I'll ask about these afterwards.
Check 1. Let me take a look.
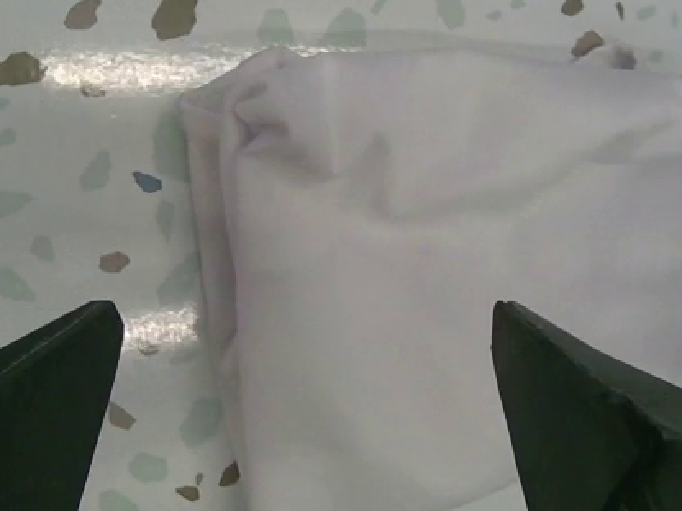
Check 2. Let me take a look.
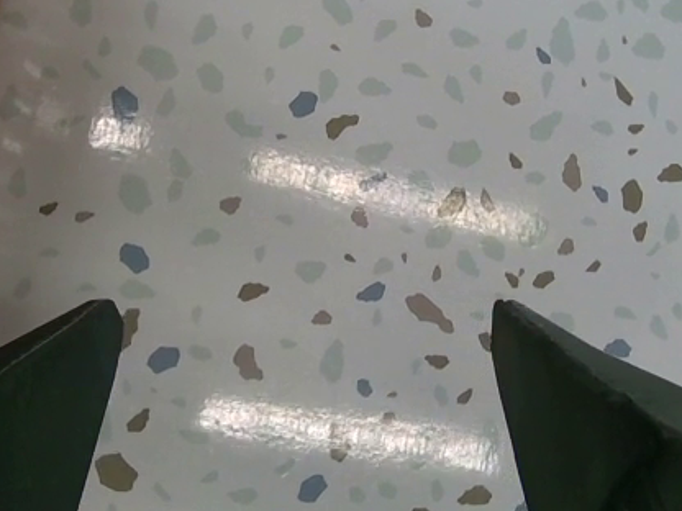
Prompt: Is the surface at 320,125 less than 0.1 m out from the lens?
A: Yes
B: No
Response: B

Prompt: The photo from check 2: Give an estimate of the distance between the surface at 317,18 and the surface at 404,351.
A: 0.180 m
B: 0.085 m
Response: A

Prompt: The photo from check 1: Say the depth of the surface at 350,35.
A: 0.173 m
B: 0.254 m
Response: B

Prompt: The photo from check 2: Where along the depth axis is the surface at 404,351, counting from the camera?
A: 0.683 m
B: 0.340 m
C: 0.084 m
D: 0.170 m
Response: B

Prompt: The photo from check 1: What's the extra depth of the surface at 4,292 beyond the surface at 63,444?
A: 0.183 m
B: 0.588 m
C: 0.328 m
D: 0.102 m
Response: D

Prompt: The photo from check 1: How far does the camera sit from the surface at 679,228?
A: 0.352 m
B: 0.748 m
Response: A

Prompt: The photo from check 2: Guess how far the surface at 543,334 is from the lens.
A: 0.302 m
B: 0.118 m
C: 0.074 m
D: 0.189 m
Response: B

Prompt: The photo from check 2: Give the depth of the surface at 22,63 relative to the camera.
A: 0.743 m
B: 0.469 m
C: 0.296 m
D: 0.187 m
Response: C

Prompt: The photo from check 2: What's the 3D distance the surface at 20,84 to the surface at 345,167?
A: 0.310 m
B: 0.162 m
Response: B

